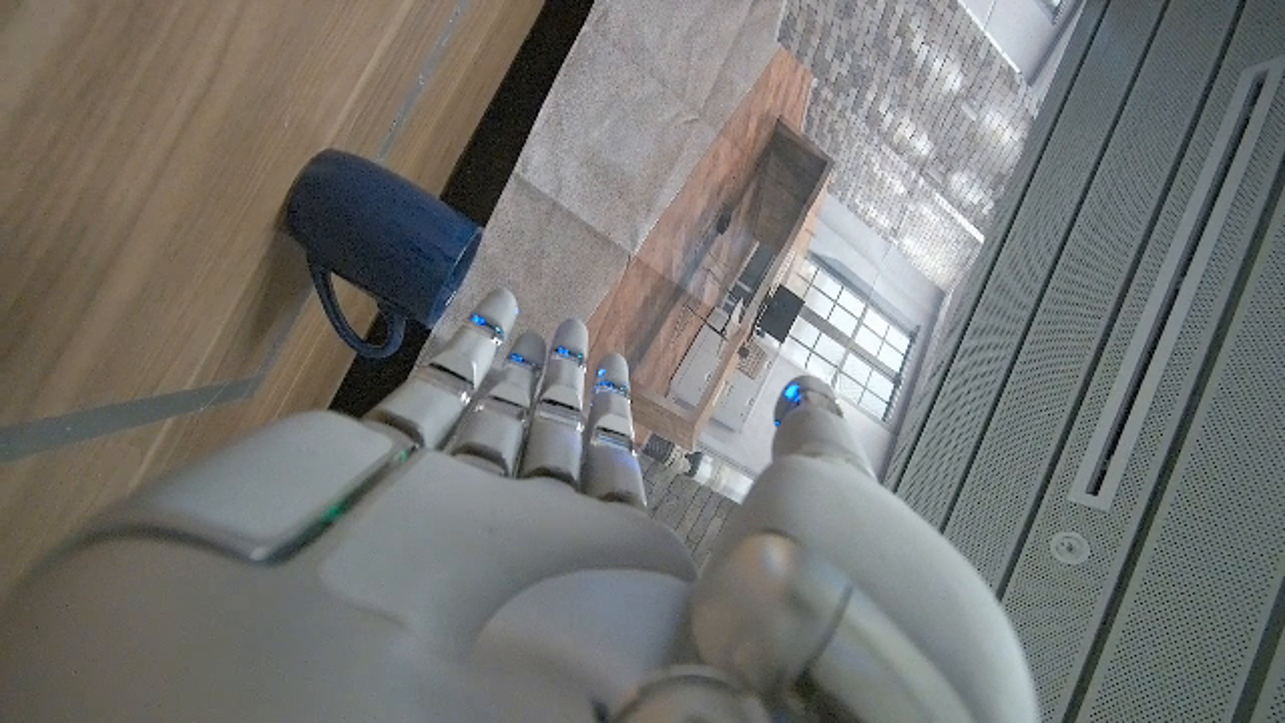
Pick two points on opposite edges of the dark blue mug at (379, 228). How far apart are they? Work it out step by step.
True size ≈ 10.6 cm
Edges: (327, 316), (408, 181)
Apparent size = √((408 - 327)² + (316 - 181)²) = 157 px
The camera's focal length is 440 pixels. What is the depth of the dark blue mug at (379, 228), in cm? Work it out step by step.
Distance = focal length × true size / apparent size = 440 × 10.6 / 157 = 29.7 cm
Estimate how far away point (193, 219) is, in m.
0.218
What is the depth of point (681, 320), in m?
0.690
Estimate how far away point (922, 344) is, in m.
0.831
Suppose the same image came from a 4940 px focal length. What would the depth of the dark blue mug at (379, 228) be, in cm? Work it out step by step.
Distance = focal length × true size / apparent size = 4940 × 10.6 / 157 = 333.5 cm
